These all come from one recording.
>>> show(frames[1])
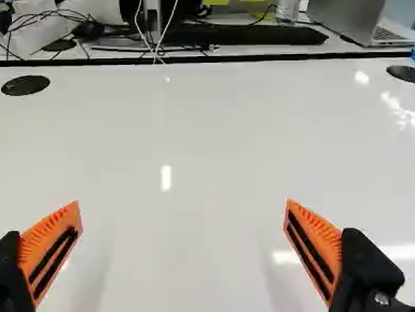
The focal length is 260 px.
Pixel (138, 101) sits 460 mm from the camera.
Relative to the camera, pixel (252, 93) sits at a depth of 512 mm.
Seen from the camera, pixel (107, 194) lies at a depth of 294 mm.
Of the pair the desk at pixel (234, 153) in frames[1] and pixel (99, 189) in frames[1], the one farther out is the desk at pixel (234, 153) in frames[1].
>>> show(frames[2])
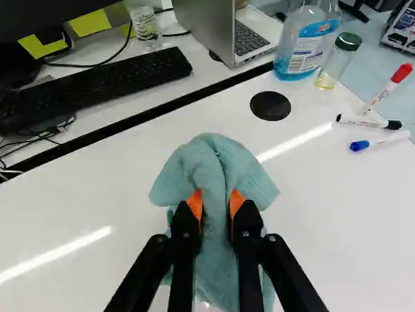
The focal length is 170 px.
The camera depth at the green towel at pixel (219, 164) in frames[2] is 141 mm.
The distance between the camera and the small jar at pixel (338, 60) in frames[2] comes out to 333 mm.
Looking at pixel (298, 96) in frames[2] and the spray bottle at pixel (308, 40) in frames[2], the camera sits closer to the spray bottle at pixel (308, 40) in frames[2].
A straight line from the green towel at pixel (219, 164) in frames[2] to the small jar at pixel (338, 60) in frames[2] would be 374 mm long.
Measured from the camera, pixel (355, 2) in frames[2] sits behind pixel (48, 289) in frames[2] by 1814 mm.
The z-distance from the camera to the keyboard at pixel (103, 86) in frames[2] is 397 mm.
